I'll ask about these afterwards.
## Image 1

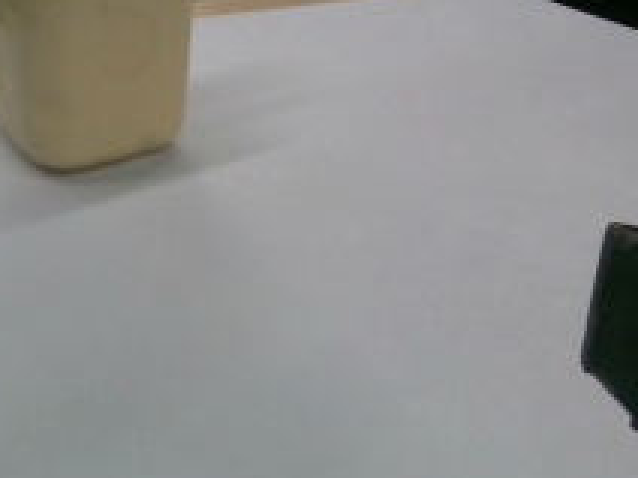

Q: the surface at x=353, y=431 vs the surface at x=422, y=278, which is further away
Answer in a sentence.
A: The surface at x=422, y=278 is further.
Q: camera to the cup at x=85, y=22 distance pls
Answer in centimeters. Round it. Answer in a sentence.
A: That's 25 centimetres.
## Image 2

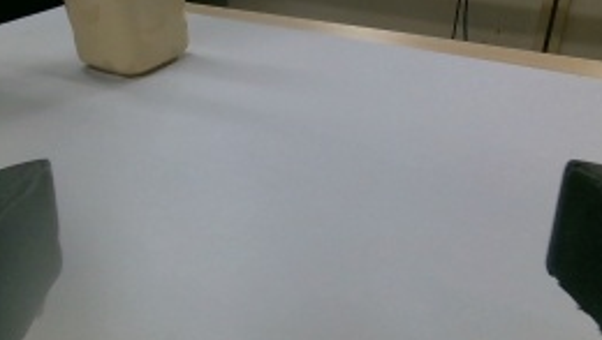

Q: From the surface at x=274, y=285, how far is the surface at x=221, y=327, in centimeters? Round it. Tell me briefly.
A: Roughly 3 centimetres.
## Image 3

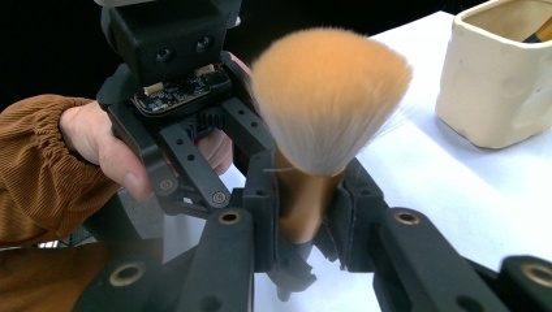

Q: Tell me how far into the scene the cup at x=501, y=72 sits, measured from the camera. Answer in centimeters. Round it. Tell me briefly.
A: Somewhere near 21 centimetres.
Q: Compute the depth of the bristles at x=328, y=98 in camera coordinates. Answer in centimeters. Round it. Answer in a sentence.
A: It's about 6 centimetres away.
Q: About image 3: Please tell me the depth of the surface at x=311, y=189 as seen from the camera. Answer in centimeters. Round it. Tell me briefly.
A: Around 8 centimetres.
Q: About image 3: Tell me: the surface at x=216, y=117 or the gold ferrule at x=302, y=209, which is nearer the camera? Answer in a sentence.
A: I'd say the gold ferrule at x=302, y=209.
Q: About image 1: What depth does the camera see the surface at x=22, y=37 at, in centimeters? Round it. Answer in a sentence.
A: I'd estimate 25 centimetres.
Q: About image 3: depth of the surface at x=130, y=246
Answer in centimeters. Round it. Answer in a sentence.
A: That's 42 centimetres.
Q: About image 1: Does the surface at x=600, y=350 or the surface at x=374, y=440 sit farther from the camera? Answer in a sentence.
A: I'd go with the surface at x=374, y=440.
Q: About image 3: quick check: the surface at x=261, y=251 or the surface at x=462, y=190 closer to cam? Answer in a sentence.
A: That's the surface at x=261, y=251.
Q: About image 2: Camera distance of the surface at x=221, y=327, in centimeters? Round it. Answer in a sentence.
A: I'd estimate 19 centimetres.
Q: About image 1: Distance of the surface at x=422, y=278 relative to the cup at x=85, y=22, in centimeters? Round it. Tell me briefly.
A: roughly 17 centimetres
